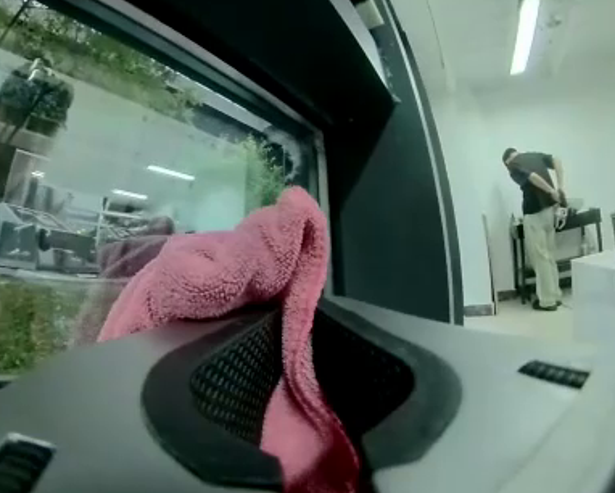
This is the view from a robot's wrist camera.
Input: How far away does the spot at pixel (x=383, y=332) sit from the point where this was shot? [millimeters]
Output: 83 mm
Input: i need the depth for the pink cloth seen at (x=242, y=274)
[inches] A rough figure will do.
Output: 4 in
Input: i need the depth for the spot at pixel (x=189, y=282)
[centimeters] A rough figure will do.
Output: 9 cm
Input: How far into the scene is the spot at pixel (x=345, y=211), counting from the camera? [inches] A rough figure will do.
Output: 8 in
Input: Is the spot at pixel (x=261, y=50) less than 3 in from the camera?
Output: No
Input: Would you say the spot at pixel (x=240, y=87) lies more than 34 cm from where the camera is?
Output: No
